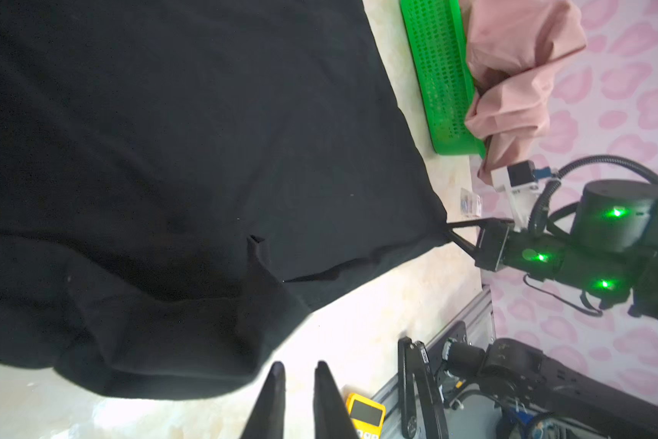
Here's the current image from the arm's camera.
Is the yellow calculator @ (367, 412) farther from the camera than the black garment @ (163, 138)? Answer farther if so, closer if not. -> farther
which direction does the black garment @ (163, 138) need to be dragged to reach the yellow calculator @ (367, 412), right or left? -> right
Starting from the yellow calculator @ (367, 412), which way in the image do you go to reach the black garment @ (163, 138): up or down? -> up
